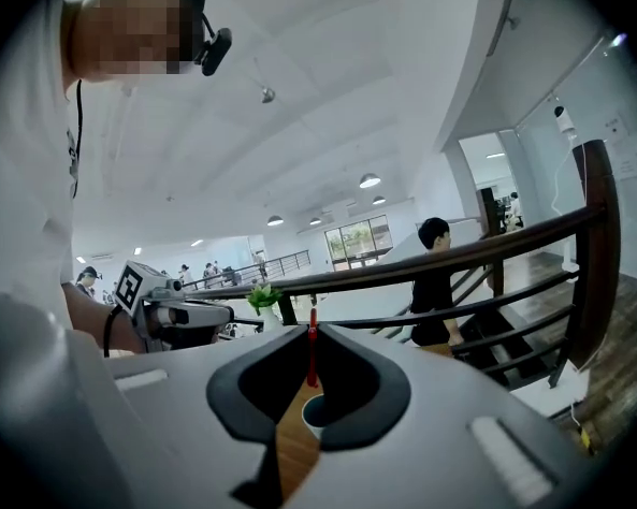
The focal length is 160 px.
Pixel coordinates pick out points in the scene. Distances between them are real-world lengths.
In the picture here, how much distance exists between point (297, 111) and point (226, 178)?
2.754m

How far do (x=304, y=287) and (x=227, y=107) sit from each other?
311.4 cm

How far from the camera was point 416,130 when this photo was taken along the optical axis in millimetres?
2214

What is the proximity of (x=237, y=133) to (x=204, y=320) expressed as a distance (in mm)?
3691

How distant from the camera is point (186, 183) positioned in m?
3.315

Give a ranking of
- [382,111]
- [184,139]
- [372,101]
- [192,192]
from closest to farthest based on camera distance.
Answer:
[184,139]
[372,101]
[382,111]
[192,192]

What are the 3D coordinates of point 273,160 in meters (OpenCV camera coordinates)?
(-1.197, -2.497, 3.823)

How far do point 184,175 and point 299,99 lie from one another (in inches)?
126.22

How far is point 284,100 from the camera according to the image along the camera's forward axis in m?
2.073

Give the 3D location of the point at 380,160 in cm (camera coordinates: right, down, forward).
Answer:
(213.0, -316.7, 479.9)

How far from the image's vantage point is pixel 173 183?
9.999 feet

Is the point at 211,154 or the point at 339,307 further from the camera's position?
the point at 211,154

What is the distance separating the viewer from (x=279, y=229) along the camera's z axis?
5849 mm

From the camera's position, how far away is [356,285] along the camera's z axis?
61.0 cm

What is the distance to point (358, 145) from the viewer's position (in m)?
3.932

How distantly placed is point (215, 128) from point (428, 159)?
402.7cm

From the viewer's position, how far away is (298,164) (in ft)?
14.318

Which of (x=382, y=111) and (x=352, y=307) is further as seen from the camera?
(x=382, y=111)

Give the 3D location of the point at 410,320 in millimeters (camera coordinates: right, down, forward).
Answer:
(350, 253, 548)

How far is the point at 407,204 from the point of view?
5.367 m

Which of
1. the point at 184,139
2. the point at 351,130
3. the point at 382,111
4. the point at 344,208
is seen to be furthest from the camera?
the point at 344,208

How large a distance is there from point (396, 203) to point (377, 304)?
4764 millimetres
